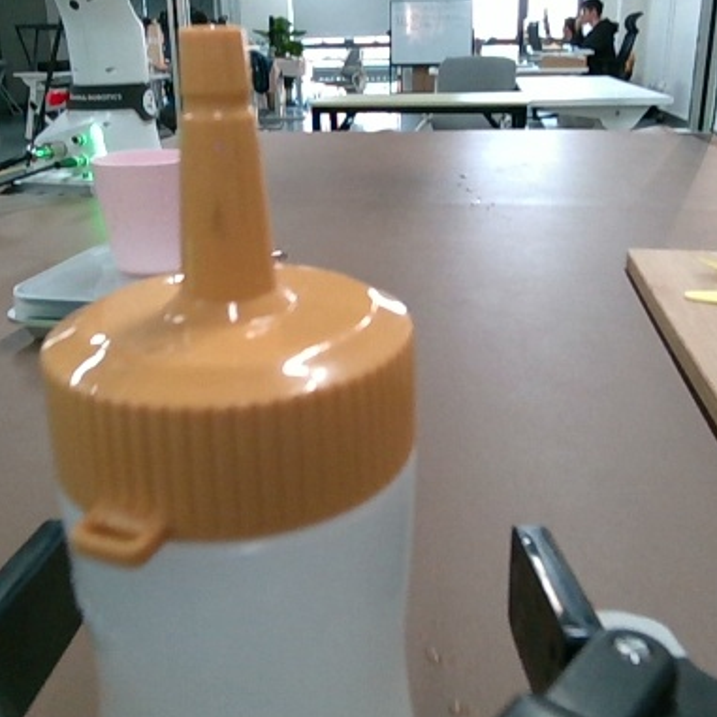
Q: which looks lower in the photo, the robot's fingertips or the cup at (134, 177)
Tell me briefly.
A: In the photo, the robot's fingertips appear lower than the cup at (134, 177).
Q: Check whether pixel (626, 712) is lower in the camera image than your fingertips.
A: Yes.
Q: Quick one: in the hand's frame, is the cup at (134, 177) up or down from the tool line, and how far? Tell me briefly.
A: 8.6 centimeters up.
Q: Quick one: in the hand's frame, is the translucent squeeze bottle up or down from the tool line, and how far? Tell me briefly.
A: 5.5 centimeters up.
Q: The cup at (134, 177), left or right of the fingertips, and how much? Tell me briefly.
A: About 13.3 centimeters to the left, I think.
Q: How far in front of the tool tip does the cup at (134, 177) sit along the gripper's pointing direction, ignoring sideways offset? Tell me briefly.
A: 34.4 centimeters ahead.
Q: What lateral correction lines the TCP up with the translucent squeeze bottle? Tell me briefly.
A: Something like 0.3 centimeters to the left.
